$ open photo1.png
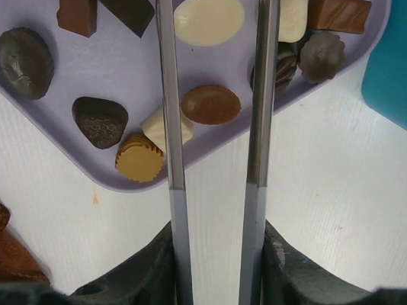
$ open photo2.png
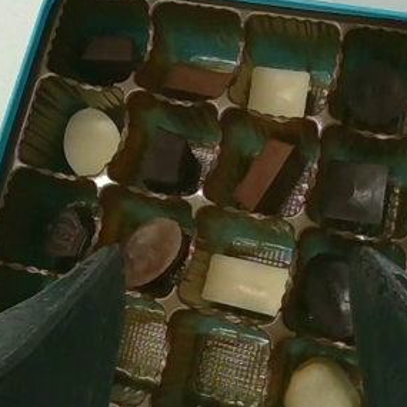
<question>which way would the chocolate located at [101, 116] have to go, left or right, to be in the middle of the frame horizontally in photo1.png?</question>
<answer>right</answer>
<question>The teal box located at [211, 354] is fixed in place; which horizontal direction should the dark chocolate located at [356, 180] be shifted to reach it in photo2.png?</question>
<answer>left</answer>
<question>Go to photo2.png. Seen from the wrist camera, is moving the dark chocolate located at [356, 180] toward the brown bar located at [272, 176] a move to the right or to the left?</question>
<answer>left</answer>
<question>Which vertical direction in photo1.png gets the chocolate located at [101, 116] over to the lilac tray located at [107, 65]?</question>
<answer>up</answer>
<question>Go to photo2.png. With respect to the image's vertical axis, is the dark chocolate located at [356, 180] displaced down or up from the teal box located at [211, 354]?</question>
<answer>up</answer>
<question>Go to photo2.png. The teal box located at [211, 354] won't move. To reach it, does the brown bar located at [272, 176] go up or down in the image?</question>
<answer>down</answer>
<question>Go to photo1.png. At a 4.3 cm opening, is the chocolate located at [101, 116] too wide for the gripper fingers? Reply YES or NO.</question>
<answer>NO</answer>
